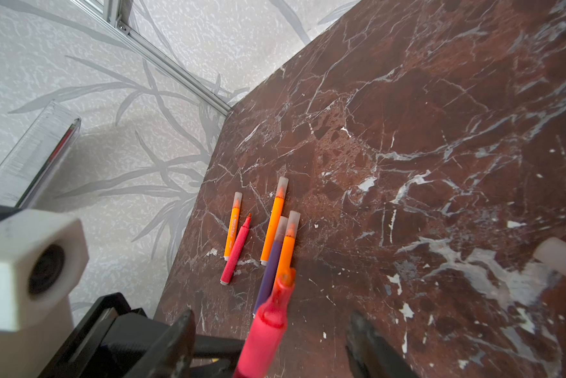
### Would the red-pink pen at (268, 327) lead if the red-pink pen at (268, 327) and the short pale pinkish pen cap at (294, 215) got reeled in toward the camera together?
yes

### Flicking between left and right images of a stereo camera here, which would appear to jump less: the short pale pinkish pen cap at (294, 215) or the red-pink pen at (268, 327)?
the short pale pinkish pen cap

### Sideways bump of the short pale pinkish pen cap at (294, 215) with the gripper: leading edge is left or right, camera view?
right

